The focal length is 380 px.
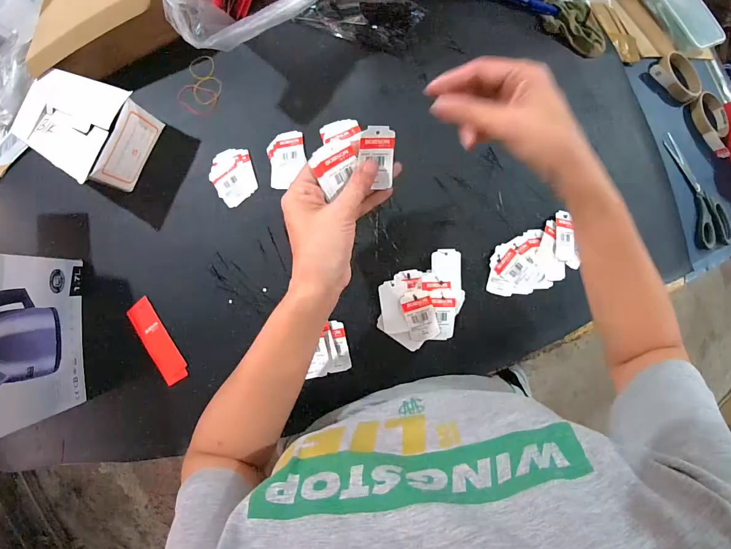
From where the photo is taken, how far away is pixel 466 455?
0.226m

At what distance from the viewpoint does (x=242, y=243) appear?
0.413m

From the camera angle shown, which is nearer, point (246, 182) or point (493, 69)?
point (493, 69)

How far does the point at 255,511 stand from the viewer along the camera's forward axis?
0.667ft

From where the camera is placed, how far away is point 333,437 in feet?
0.850

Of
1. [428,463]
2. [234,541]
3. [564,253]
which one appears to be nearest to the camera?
[234,541]

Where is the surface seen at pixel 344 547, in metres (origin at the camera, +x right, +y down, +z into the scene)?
(-0.012, 0.152, 0.170)

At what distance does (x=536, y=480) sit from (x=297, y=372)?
214 millimetres

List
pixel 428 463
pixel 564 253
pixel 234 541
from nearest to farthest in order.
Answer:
pixel 234 541 < pixel 428 463 < pixel 564 253

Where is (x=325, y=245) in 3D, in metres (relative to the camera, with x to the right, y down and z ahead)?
(-0.030, -0.022, 0.287)

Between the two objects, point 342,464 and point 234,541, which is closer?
point 234,541

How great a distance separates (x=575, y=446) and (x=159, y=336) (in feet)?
1.459

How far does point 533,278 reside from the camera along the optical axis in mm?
403

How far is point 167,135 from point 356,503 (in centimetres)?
46.2

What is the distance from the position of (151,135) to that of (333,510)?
1.490 ft

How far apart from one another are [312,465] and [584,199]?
271 mm

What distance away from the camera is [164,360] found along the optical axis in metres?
0.406

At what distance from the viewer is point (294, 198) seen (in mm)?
303

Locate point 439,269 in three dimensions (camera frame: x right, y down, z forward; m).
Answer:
(0.080, -0.005, 0.401)

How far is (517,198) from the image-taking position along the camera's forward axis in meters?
0.402

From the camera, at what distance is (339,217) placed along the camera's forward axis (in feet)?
0.957

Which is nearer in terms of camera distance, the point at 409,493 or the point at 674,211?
the point at 409,493

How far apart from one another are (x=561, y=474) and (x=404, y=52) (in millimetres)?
466
